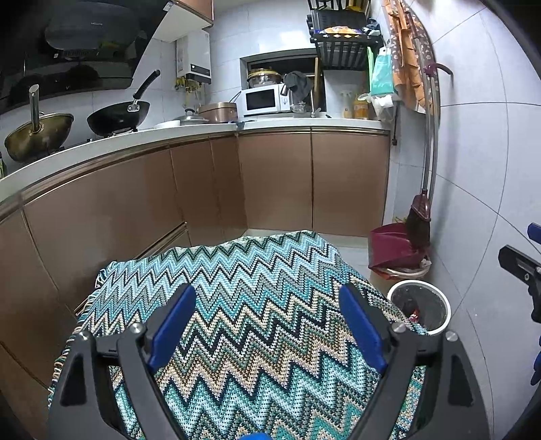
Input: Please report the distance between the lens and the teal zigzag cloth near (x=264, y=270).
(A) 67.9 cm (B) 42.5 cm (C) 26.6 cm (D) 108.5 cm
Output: (B) 42.5 cm
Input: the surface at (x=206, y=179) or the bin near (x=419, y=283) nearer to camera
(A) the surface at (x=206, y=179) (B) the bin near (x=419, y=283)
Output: (B) the bin near (x=419, y=283)
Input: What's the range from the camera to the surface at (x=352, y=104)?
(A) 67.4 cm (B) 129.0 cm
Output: (B) 129.0 cm
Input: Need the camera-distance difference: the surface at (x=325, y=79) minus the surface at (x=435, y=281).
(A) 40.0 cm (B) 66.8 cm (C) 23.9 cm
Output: (B) 66.8 cm
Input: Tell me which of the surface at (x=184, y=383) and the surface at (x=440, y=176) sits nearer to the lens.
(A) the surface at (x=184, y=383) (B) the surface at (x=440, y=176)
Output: (A) the surface at (x=184, y=383)
